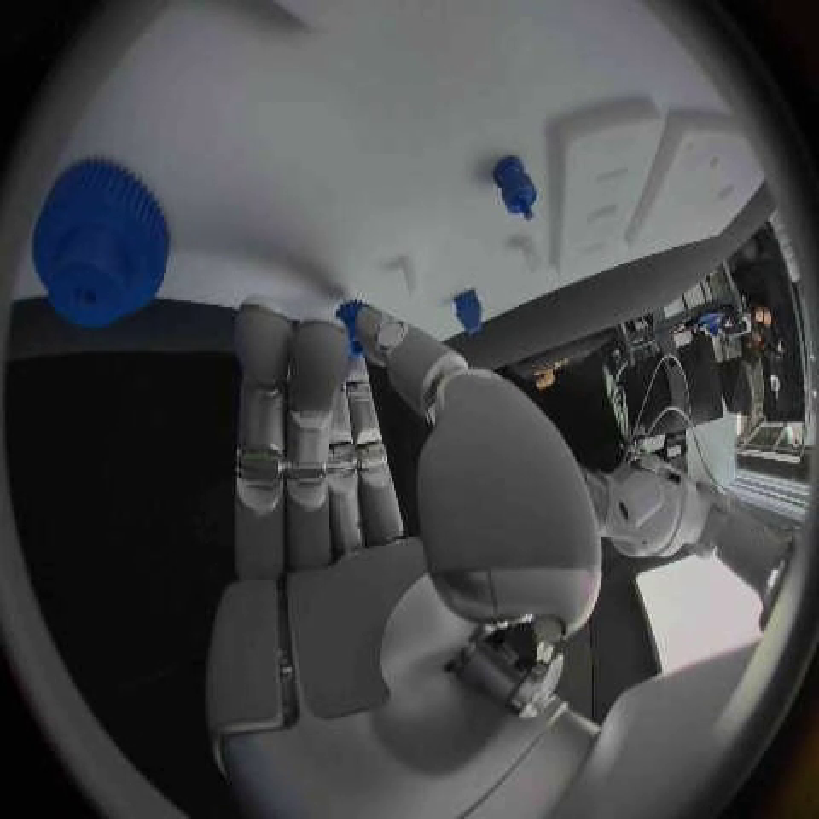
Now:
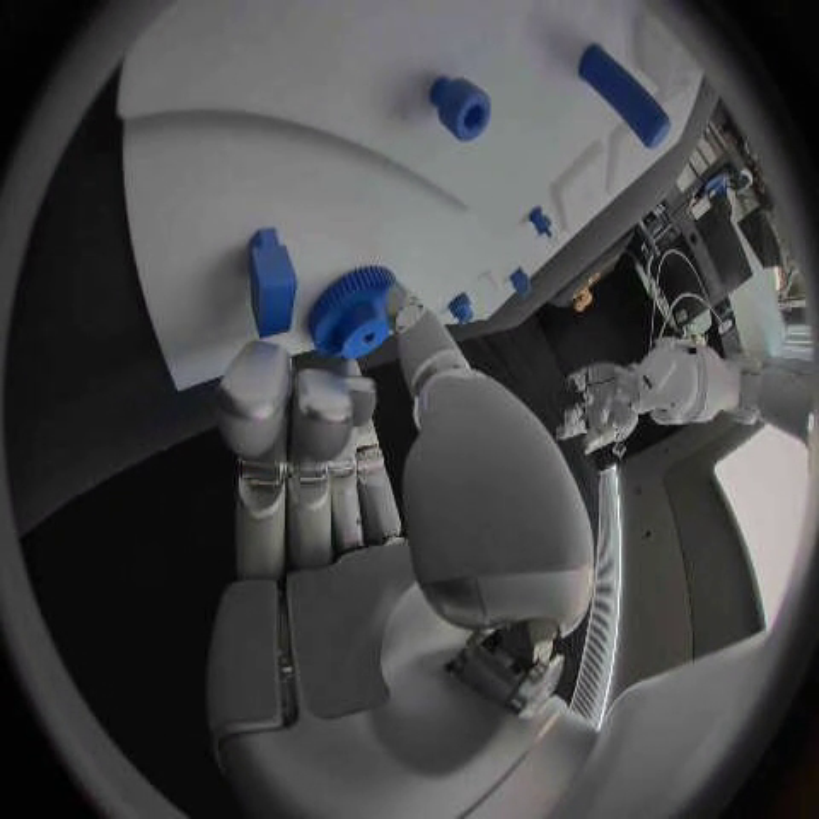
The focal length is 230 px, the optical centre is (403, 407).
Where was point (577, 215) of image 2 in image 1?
[577, 250]
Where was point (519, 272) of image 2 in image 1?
[470, 295]
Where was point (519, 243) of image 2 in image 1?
[474, 233]
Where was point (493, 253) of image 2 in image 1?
[416, 223]
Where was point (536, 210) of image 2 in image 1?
[512, 163]
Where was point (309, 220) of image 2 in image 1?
out of view
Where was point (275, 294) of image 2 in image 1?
moved
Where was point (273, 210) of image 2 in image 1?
out of view
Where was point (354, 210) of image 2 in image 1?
out of view
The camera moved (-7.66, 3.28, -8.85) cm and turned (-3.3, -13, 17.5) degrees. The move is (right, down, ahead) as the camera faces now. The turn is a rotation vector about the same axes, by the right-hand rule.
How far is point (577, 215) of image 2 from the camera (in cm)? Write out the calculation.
Same point in image 1: (577, 250)
Lens distortion: too large to triangulate
Depth by eye: about 18.4 cm
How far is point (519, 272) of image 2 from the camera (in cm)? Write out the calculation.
Same point in image 1: (470, 295)
Lens distortion: too large to triangulate
Depth by eye: about 23.9 cm
